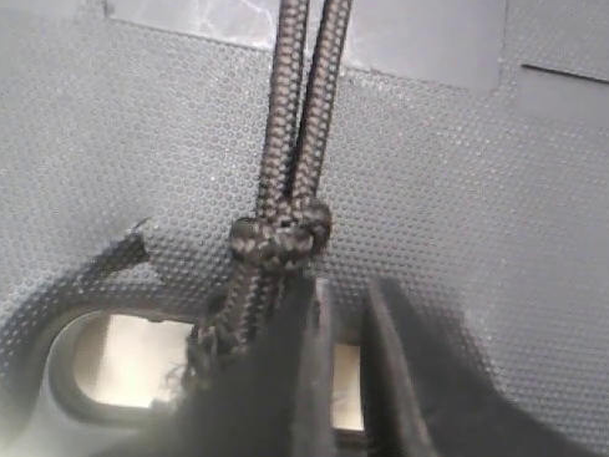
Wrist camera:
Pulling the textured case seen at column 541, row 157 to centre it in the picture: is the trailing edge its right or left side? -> Right.
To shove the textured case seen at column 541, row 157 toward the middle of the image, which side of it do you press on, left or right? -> Right.
